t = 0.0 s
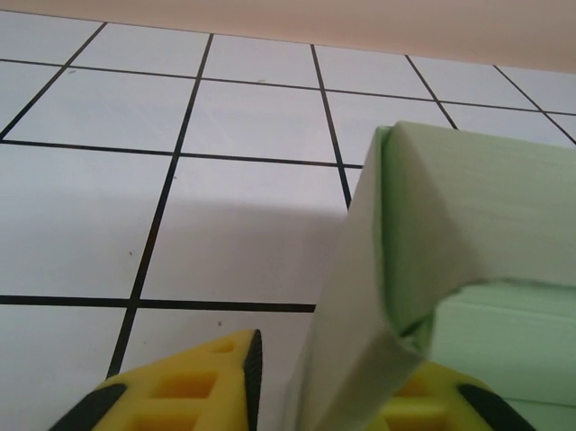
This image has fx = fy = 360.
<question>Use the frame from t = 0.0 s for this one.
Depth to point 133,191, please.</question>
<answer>about 7.3 inches</answer>
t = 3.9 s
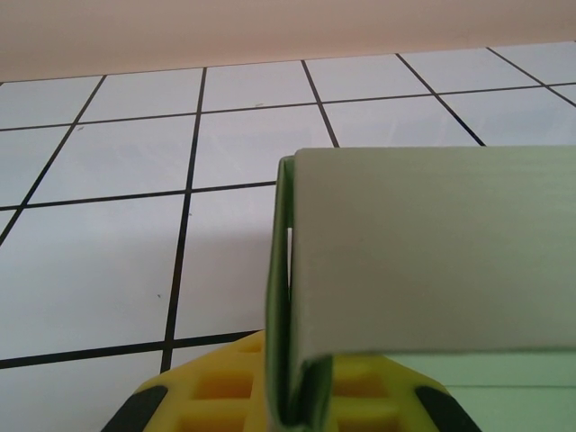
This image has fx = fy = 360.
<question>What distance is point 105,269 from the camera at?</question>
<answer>about 6.9 inches</answer>
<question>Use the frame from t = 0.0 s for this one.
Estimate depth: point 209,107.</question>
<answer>about 9.9 inches</answer>
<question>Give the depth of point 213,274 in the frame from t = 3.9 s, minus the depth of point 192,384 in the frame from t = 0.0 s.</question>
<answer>3.9 inches</answer>
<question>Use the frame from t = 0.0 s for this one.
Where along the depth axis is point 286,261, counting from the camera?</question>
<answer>about 6.5 inches</answer>
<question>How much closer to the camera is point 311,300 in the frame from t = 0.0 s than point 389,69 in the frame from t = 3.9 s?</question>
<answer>7.4 inches</answer>
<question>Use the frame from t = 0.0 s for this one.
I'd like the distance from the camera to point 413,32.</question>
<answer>about 15.2 inches</answer>
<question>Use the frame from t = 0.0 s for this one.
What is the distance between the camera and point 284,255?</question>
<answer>about 6.6 inches</answer>
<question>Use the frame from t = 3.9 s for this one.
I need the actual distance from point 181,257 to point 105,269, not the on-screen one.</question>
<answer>about 1.5 inches</answer>
